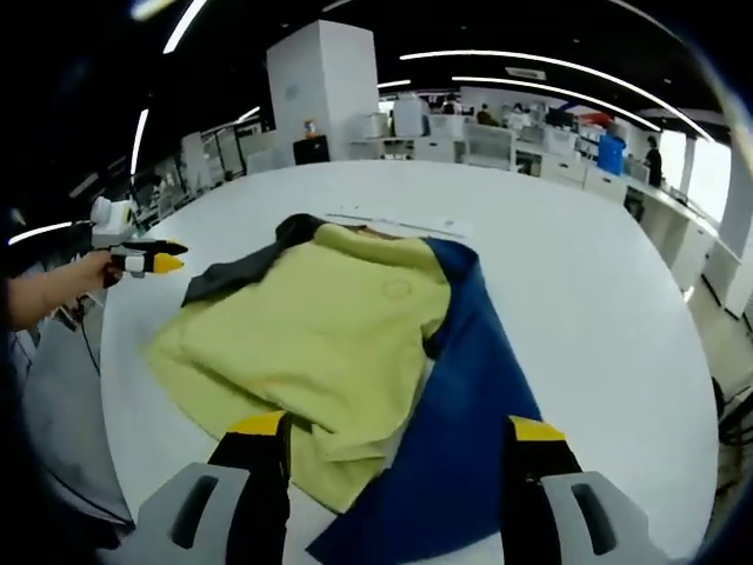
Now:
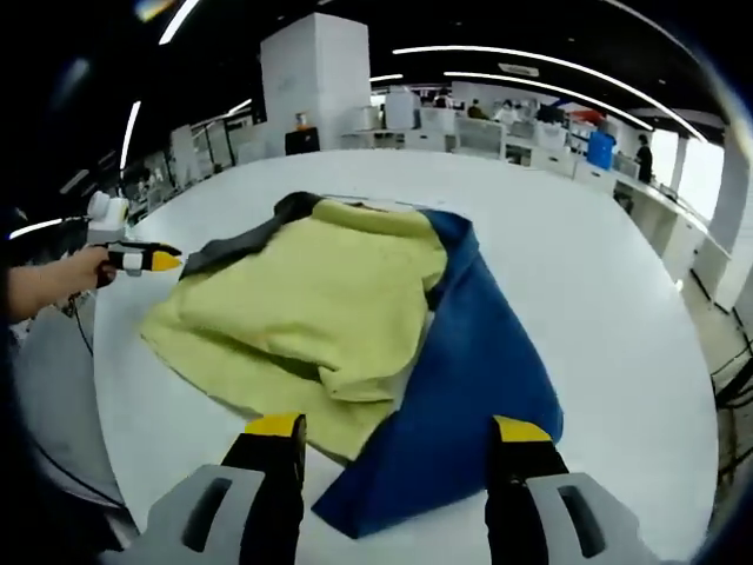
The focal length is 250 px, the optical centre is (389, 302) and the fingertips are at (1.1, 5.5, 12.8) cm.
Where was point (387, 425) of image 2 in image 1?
[379, 480]
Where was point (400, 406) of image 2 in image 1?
[392, 462]
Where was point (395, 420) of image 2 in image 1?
[388, 474]
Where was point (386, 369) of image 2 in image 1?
[379, 431]
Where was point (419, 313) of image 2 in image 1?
[416, 369]
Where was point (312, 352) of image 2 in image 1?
[308, 408]
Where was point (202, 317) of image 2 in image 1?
[203, 353]
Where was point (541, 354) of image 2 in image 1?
[540, 406]
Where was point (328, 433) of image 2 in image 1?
[322, 486]
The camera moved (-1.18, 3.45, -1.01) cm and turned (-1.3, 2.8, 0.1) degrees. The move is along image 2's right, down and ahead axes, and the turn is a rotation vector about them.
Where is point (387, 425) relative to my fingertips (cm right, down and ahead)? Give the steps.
Same point in image 1: (379, 480)
Lens distortion: too large to triangulate
Depth by eye ~ 13.5 cm
Right of the camera ~ -0.1 cm
Down from the camera ~ 7.3 cm
Offset = (right, down, depth) - fingertips = (-0.1, 7.3, 13.5) - (1.1, 5.5, 12.8) = (-1.2, 1.8, 0.7) cm
Between the fingers? maybe
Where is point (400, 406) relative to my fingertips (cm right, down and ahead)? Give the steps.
Same point in image 1: (392, 462)
Lens distortion: too large to triangulate
Depth by eye ~ 14.6 cm
Right of the camera ~ 0.7 cm
Down from the camera ~ 6.5 cm
Offset = (right, down, depth) - fingertips = (0.7, 6.5, 14.6) - (1.1, 5.5, 12.8) = (-0.4, 1.0, 1.8) cm
Between the fingers? no
